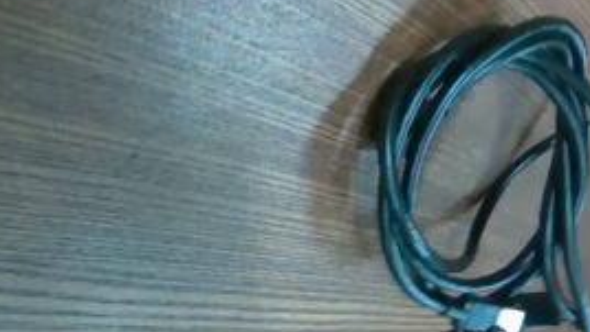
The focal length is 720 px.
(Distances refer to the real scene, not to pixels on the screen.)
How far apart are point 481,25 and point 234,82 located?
0.392 ft

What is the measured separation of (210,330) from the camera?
9.76 inches

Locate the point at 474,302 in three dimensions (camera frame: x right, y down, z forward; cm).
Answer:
(7.5, 5.8, 32.2)

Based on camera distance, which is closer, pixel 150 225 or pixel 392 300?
pixel 150 225

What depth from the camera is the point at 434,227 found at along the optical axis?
0.329m

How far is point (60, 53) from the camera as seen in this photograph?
0.513 ft

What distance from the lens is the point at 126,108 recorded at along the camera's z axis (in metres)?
0.177

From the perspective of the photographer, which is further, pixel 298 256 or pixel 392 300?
pixel 392 300

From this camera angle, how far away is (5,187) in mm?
162

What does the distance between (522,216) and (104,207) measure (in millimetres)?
265

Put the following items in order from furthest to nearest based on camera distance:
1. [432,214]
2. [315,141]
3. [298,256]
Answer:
[432,214] > [298,256] > [315,141]

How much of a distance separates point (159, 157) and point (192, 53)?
0.099 ft

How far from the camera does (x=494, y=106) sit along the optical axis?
1.032 feet

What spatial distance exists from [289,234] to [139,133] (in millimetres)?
86

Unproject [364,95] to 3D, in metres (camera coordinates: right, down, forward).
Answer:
(0.022, -0.024, 0.246)

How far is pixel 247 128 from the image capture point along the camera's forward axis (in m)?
0.213

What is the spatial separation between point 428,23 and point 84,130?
133 millimetres

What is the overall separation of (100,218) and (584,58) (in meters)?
0.211

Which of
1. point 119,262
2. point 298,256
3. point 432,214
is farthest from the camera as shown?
point 432,214

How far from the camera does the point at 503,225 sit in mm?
381

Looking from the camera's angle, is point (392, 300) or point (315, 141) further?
point (392, 300)

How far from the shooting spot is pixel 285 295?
10.67 inches

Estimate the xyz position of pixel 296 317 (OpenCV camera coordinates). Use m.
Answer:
(-0.001, 0.058, 0.283)
